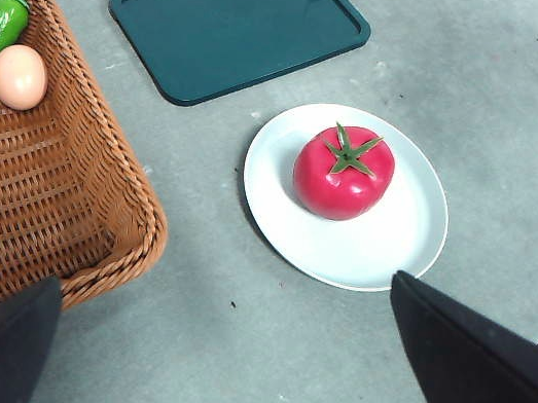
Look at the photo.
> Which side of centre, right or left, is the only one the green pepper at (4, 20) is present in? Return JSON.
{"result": "left"}
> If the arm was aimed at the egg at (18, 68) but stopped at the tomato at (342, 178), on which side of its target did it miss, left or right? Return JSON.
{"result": "right"}
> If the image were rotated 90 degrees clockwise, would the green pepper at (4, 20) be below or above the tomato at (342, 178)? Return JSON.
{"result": "above"}
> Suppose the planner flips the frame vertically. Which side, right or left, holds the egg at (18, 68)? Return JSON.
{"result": "left"}
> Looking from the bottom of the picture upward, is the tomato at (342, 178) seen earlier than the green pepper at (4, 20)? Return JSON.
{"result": "yes"}
